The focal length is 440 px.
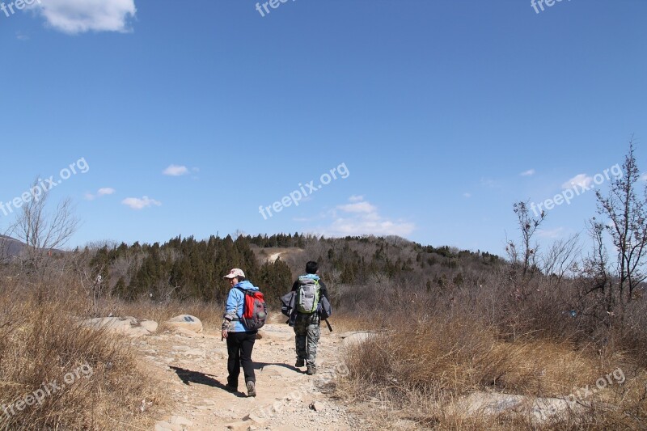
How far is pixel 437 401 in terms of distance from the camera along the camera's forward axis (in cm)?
451

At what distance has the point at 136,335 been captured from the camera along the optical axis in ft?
29.3

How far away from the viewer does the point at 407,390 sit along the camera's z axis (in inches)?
198

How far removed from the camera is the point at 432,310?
6.63 meters

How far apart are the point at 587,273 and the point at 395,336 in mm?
6266

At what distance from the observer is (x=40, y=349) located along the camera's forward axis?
4051 millimetres

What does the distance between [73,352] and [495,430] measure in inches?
165

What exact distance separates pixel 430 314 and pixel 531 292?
13.8ft

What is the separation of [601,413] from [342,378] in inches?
120

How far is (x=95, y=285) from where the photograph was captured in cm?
849

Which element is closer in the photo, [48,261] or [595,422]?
[595,422]

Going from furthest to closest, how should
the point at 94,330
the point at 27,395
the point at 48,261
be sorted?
1. the point at 48,261
2. the point at 94,330
3. the point at 27,395

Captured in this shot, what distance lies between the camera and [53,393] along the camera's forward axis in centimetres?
345

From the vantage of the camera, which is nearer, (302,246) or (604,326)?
(604,326)

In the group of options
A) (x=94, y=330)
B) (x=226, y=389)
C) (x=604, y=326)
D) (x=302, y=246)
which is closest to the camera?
(x=94, y=330)

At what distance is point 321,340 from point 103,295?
612 centimetres

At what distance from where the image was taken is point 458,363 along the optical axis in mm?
5379

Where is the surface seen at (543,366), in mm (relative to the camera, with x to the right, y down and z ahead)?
(2808, 1934, 5637)

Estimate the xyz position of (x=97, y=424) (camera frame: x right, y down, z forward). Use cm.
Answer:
(-183, 169, 357)

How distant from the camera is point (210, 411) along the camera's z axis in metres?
4.94

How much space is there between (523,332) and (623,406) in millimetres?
3547

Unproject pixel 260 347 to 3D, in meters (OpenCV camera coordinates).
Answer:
(-1.48, 3.12, 10.41)

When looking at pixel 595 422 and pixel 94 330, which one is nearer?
pixel 595 422
